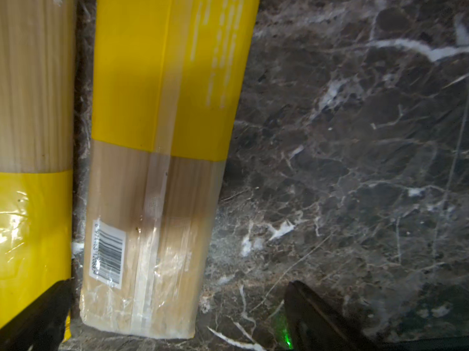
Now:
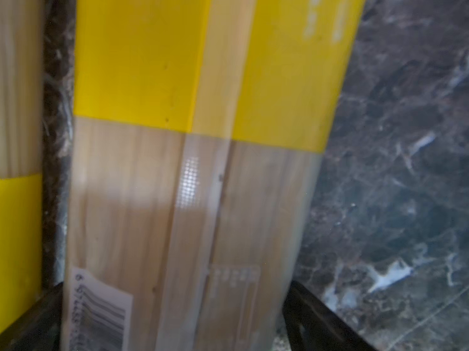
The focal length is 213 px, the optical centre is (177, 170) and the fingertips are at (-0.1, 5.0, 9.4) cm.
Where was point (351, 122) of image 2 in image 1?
[253, 139]
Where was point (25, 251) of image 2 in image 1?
[64, 212]
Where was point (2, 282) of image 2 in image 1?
[53, 228]
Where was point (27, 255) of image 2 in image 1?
[66, 214]
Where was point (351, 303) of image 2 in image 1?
[259, 246]
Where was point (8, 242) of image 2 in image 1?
[57, 207]
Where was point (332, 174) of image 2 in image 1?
[244, 169]
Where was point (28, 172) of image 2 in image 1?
[67, 168]
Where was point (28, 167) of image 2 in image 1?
[67, 165]
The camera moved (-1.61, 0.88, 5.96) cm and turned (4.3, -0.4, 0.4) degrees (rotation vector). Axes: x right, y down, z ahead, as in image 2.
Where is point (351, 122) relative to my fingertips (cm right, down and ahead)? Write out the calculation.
In image 1: (253, 139)
Lens distortion: small
Corrected for the turn = (253, 139) rotated by (-4.3, 0.4, -0.4) degrees = (254, 155)
Disparity in x = 254 - 351 = -97 px
Pixels from centre = 254 - 177 = 77 px
Depth = (focal length * move right - pixels from centre * move ahead) / disparity = (213 * (-1.61) - 77 * 5.96) / (-97) = (-342.93 - 458.92) / (-97) = -801.85 / (-97) = 8.3 cm
Right of the camera = (x - centre x) * depth / focal length = (351 - 177) * 8.3 / 213 = 6.8 cm
Down from the camera = (y - centre y) * depth / focal length = (122 - 170) * 8.3 / 213 = -1.9 cm
Offset = (right, down, depth) - fingertips = (6.8, -1.9, 8.3) - (-0.1, 5.0, 9.4) = (6.9, -6.9, -1.1) cm
Would the fingertips close on that exact spot? no
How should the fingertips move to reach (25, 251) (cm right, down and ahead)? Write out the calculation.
In image 1: (64, 212)
Lens distortion: small
Corrected for the turn = (64, 212) rotated by (-4.3, 0.4, -0.4) degrees = (64, 230)
Disparity in x = 64 - 25 = 39 px
Pixels from centre = 64 - 177 = -113 px
Depth = (focal length * move right - pixels from centre * move ahead) / disparity = (213 * (-1.61) - (-113) * 5.96) / 39 = (-342.93 - (-673.48)) / 39 = 330.55 / 39 = 8.5 cm
Right of the camera ≈ -6.1 cm
Down from the camera ≈ 3.0 cm
Offset = (right, down, depth) - fingertips = (-6.1, 3.0, 8.5) - (-0.1, 5.0, 9.4) = (-6.0, -2.0, -0.9) cm
Would the fingertips close on that exact spot? no
